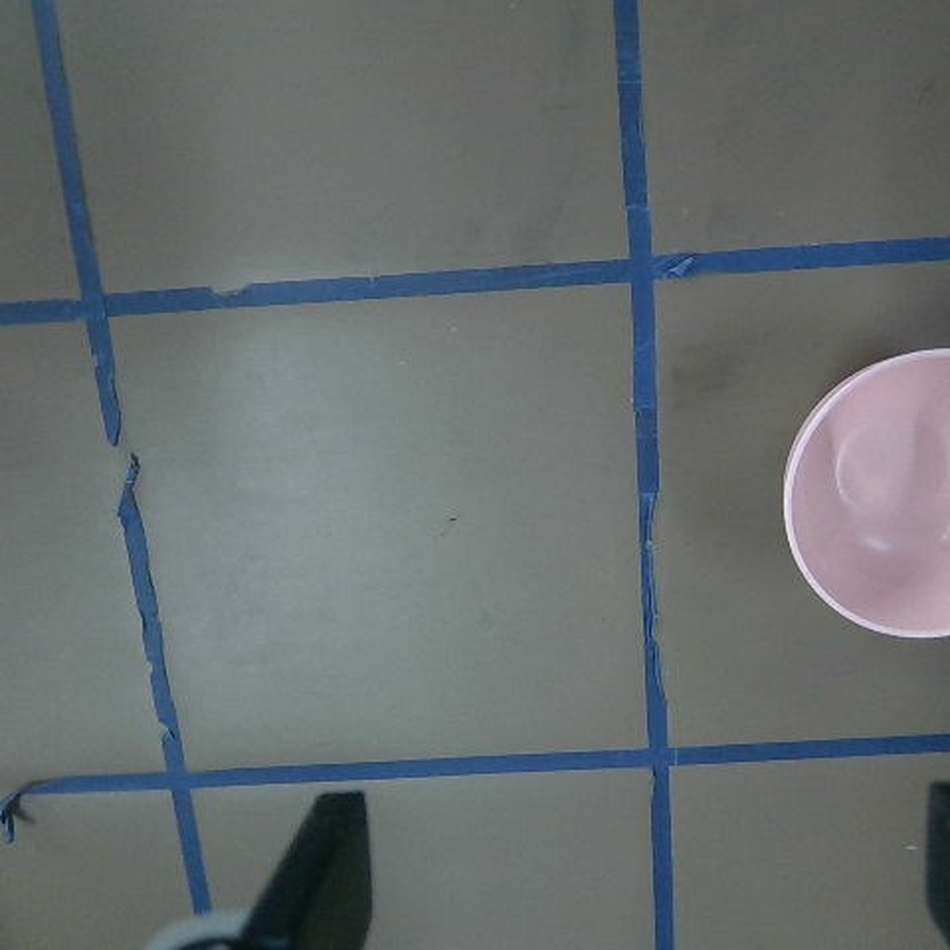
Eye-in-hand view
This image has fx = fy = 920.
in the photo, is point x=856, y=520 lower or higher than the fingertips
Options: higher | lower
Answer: higher
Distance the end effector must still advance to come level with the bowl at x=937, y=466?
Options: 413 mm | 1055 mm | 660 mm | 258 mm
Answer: 258 mm
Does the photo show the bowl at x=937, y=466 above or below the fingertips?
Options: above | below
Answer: above
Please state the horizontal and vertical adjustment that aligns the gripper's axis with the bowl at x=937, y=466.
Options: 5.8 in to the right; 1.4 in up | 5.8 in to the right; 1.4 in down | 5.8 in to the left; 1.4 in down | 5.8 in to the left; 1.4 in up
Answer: 5.8 in to the right; 1.4 in up
